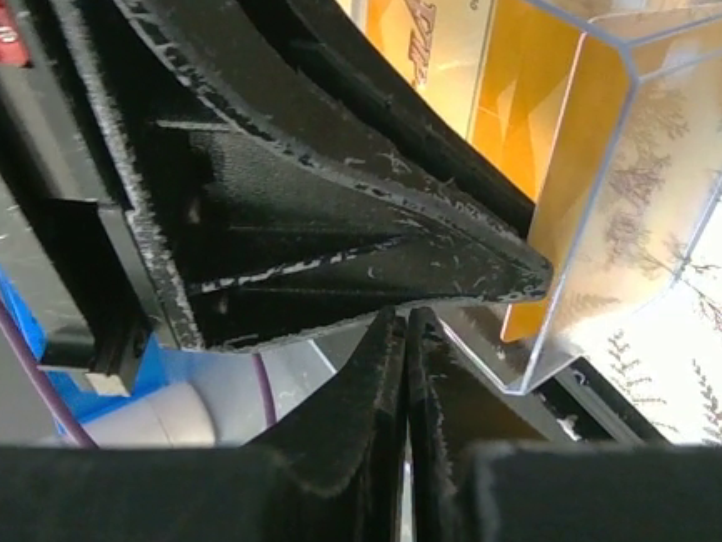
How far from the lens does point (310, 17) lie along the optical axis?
0.134 m

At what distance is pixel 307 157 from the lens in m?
0.120

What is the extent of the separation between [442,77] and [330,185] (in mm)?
102

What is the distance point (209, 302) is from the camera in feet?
0.504

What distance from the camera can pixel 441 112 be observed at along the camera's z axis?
0.231 m

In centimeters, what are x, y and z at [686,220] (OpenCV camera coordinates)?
(8.3, -1.3, 17.7)

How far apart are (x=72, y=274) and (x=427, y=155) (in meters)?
0.071

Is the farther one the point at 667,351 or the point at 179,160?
the point at 667,351

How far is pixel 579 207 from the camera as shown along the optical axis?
14.7cm

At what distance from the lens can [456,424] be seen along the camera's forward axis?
0.280ft

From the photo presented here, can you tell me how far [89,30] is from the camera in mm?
96

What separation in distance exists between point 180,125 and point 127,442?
0.627m

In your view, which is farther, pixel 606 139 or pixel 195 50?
pixel 606 139

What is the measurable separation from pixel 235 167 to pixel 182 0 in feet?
0.136

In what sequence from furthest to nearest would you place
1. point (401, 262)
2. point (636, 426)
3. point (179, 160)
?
point (636, 426) > point (401, 262) > point (179, 160)

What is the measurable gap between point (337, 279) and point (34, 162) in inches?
2.69

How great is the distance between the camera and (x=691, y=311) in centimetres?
20.0

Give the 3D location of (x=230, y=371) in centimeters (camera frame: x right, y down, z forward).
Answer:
(-10.6, 8.2, 61.1)

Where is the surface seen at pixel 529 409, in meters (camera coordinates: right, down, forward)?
(0.065, 0.053, 0.278)

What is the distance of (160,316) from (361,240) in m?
0.043

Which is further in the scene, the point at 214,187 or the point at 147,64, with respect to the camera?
the point at 214,187

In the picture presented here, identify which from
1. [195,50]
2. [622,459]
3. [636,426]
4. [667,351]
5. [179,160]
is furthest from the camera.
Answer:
[636,426]

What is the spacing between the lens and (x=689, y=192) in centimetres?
16.7
